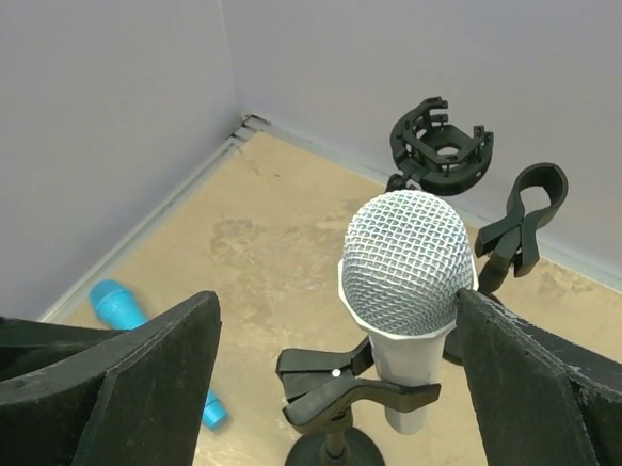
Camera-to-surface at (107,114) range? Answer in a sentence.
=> The surface at (107,114) sits 61.4cm from the camera.
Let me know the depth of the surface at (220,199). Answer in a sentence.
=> The depth of the surface at (220,199) is 71.2cm.
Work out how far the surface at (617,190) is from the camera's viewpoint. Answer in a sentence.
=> As far as I can tell, the surface at (617,190) is 52.8cm from the camera.
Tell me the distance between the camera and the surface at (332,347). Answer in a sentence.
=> The estimated depth of the surface at (332,347) from the camera is 56.6cm.
